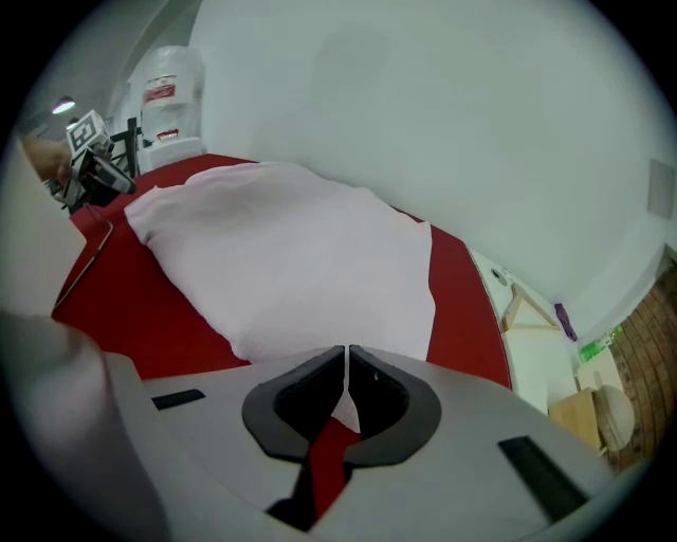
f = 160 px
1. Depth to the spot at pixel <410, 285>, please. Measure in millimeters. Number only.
198
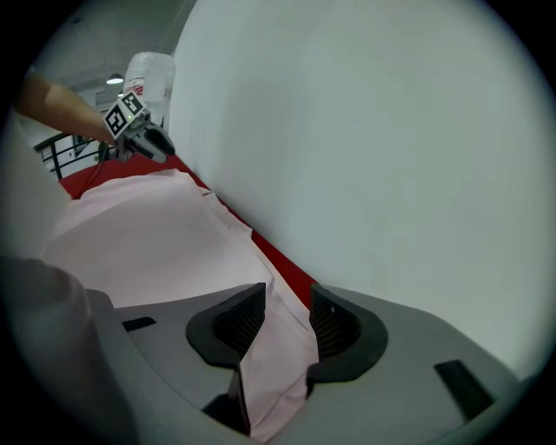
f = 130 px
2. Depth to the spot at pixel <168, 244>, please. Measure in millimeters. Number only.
166
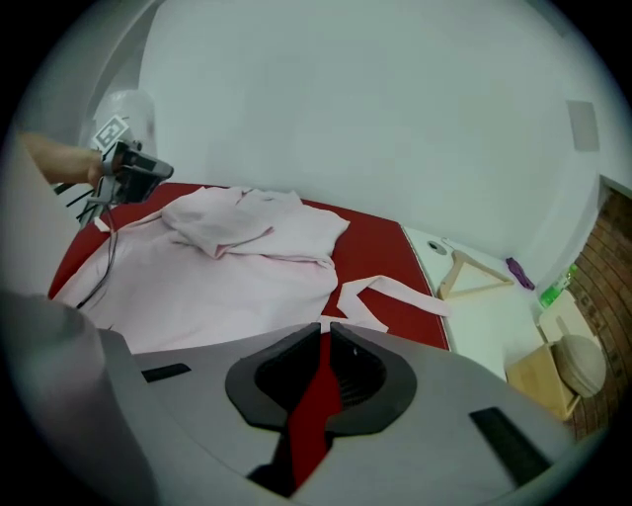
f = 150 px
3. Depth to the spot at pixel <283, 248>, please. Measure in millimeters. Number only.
253
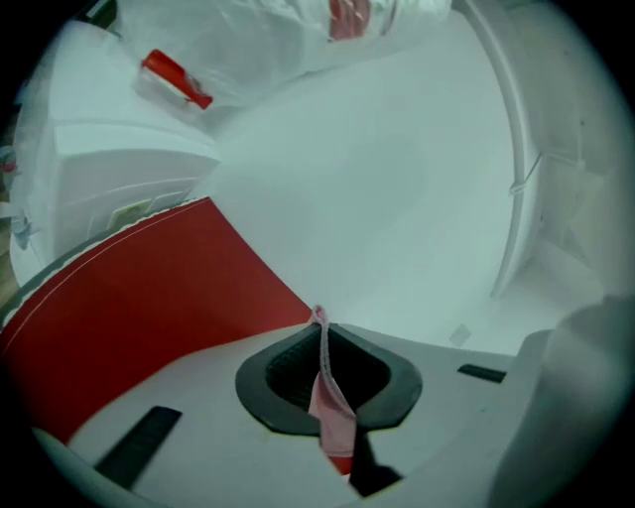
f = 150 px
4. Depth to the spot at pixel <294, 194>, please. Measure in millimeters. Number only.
314
